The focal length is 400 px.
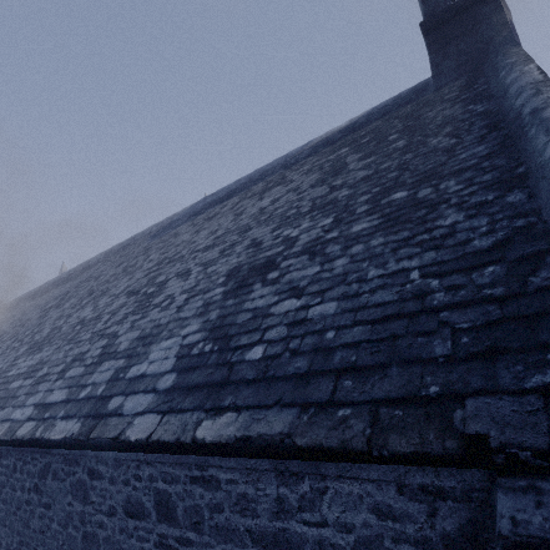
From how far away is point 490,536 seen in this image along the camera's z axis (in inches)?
96.4

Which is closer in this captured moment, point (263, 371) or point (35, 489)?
point (263, 371)

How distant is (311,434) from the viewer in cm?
298

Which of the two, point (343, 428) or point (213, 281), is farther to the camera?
point (213, 281)

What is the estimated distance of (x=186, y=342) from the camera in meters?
5.33

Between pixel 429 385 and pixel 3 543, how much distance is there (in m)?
7.61

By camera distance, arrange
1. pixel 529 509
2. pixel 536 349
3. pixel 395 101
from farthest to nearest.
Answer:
pixel 395 101 → pixel 536 349 → pixel 529 509

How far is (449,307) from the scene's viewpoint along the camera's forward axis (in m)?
3.40

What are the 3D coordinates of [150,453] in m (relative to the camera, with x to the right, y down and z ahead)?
(-1.32, 1.88, 3.96)

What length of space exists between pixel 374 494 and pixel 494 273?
198 cm

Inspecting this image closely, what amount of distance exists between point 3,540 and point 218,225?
733 centimetres

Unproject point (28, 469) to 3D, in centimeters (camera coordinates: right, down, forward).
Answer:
(-395, 311, 577)

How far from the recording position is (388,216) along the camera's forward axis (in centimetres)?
522

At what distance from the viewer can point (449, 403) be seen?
2677mm

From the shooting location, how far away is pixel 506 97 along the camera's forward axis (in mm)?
5968

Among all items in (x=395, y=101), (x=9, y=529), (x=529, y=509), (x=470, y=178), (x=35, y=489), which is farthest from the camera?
(x=395, y=101)

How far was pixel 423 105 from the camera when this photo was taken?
26.4ft

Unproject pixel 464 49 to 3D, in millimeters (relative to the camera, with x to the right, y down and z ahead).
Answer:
(3500, -4225, 8317)

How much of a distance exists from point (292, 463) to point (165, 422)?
153 centimetres

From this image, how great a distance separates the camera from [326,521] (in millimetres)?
3003

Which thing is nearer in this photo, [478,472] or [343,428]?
[478,472]

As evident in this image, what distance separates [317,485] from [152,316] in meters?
4.60

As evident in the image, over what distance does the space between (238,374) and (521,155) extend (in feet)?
12.4
